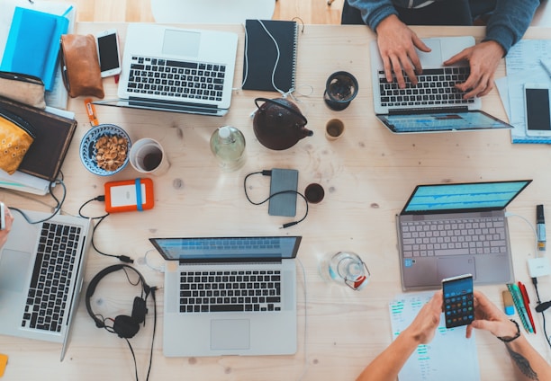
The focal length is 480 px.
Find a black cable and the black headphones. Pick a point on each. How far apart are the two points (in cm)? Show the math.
Black cable: at (94, 227), depth ≈ 131.0 cm
Black headphones: at (121, 320), depth ≈ 122.0 cm
Difference across the image ≈ 25.0 cm
Depth difference = 131.0 − 122.0 = 9.0 cm
Distance = √(difference across the image² + depth difference²) = √(25.0² + 9.0²) = 26.6 cm
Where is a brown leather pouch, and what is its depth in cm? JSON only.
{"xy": [81, 66], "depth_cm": 131.0}
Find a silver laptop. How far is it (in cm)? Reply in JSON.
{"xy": [229, 296], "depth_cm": 126.7}
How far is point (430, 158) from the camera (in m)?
1.359
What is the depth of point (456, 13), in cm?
158.3
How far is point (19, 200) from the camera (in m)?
1.317
